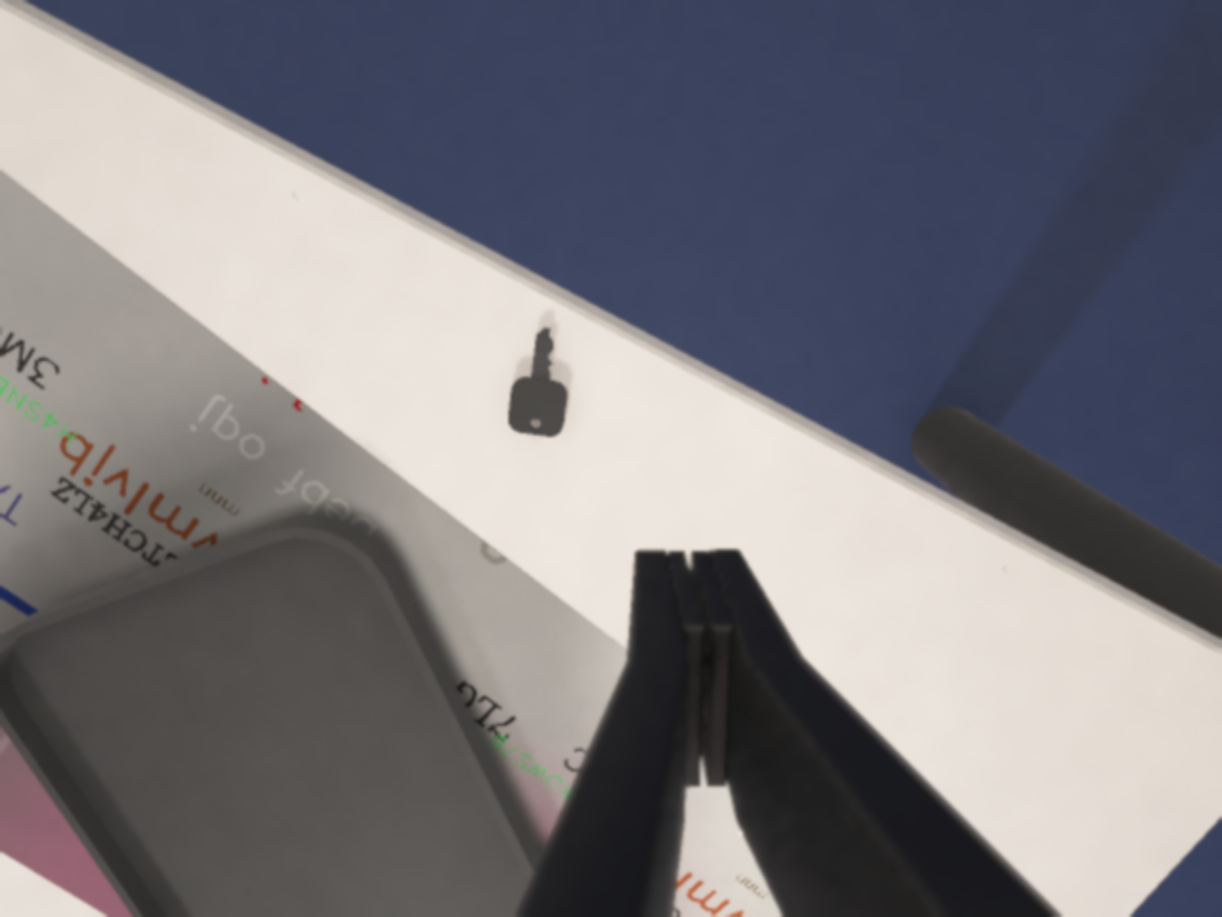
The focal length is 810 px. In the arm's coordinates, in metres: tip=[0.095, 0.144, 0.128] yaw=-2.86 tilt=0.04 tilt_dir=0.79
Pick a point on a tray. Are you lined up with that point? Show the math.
Tray: at (264, 738)
Spot straight below the gripper: (653, 372)
Gap right in the picture ~ -0.161 m
Gap up in the picture ~ -0.154 m
Picture right, in the arm's axes = (cos(yaw), sin(yaw)) = (cos(-2.86), sin(-2.86)) = (-0.961, -0.278)
Picture up, in the arm's axes = (-sin(yaw), cos(yaw)) = (0.278, -0.961)
Move = gap right * picture right + gap up * picture up = -0.161 * (-0.961, -0.278) + (-0.154) * (0.278, -0.961) = (0.112, 0.193) m
Goal = tip + move = (0.095, 0.144) + (0.112, 0.193) = (0.207, 0.337) m
Distance to move = sqrt(0.112**2 + 0.193**2) = 0.223 m
Lined up (within 0.02 m)? 0.223 >= 0.02, so no
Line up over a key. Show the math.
Key: at (539, 394)
Spot straight below the gripper: (653, 372)
Gap right in the picture ~ -0.042 m
Gap up in the picture ~ -0.008 m
Picture right, in the arm's axes = (cos(yaw), sin(yaw)) = (cos(-2.86), sin(-2.86)) = (-0.961, -0.278)
Picture up, in the arm's axes = (-sin(yaw), cos(yaw)) = (0.278, -0.961)
Move = gap right * picture right + gap up * picture up = -0.042 * (-0.961, -0.278) + (-0.008) * (0.278, -0.961) = (0.038, 0.019) m
Goal = tip + move = (0.095, 0.144) + (0.038, 0.019) = (0.133, 0.163) m
Distance to move = sqrt(0.038**2 + 0.019**2) = 0.042 m
Lined up before moving (within 0.02 m)? 0.042 >= 0.02, so no
